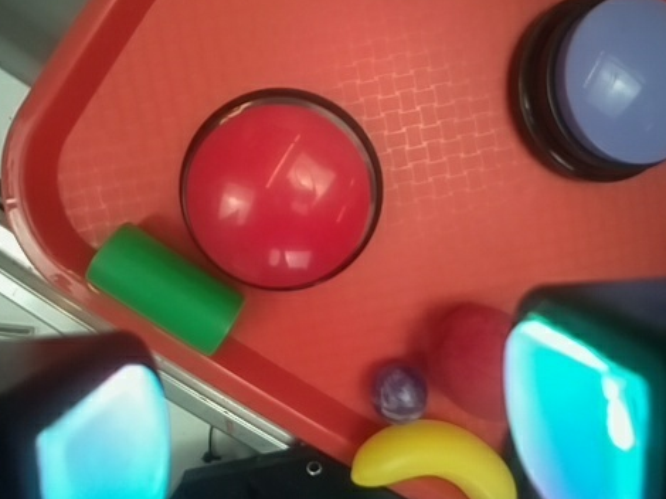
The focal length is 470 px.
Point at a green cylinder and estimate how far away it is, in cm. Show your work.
Pixel: (135, 270)
Edge pixels: (101, 247), (228, 330)
Apparent span = √((228 − 101)² + (330 − 247)²) = 152 px
Actual span ≈ 5.9 cm
Distance = focal length × actual span ÷ apparent span = 470 × 5.9 ÷ 152 = 18.2 cm
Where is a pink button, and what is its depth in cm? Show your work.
Pixel: (281, 175)
Edge pixels: (281, 90), (281, 288)
Apparent span = 288 − 90 = 198 px
Actual span ≈ 7.6 cm
Distance = focal length × actual span ÷ apparent span = 470 × 7.6 ÷ 198 = 18.0 cm
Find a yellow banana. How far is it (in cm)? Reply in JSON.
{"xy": [425, 447], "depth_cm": 19.7}
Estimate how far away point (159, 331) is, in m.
0.19
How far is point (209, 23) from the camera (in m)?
0.20
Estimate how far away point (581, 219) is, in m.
0.22
